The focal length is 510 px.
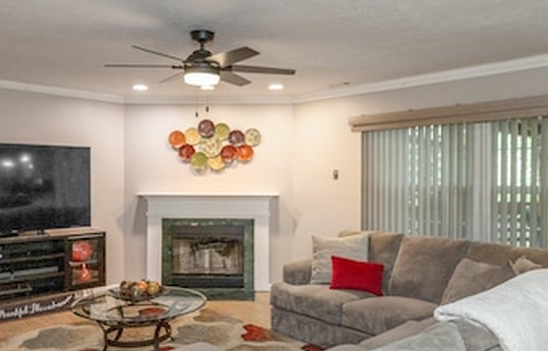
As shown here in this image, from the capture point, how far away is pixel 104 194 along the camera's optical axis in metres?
6.21

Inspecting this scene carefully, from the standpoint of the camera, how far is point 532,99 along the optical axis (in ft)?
14.4

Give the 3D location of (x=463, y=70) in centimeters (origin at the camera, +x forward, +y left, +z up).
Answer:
(491, -178, 98)

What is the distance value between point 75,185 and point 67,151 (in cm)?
39

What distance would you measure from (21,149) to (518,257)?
4813mm

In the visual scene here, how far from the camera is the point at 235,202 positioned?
618 centimetres

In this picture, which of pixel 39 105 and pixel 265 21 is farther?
pixel 39 105

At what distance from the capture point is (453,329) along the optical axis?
195 cm

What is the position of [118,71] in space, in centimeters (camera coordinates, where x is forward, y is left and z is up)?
(493, 151, 99)

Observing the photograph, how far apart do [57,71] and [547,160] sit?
455cm

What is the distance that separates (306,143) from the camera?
6346 mm

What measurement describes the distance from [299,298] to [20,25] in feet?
9.77

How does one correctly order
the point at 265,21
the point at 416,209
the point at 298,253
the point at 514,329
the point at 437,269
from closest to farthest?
the point at 514,329
the point at 265,21
the point at 437,269
the point at 416,209
the point at 298,253

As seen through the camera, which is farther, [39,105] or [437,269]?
[39,105]

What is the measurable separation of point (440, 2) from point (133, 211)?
15.0 ft

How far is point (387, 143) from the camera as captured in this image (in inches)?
219

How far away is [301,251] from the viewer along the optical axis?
6.38 m

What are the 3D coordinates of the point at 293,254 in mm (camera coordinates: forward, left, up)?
(6452, -244, -1025)

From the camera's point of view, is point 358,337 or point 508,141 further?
point 508,141

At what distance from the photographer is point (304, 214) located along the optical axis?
20.9 feet

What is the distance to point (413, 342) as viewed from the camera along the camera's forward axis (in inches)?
70.5

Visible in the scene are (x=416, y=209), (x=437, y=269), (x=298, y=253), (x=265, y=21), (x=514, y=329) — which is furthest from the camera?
(x=298, y=253)

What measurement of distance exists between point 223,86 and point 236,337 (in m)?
2.75
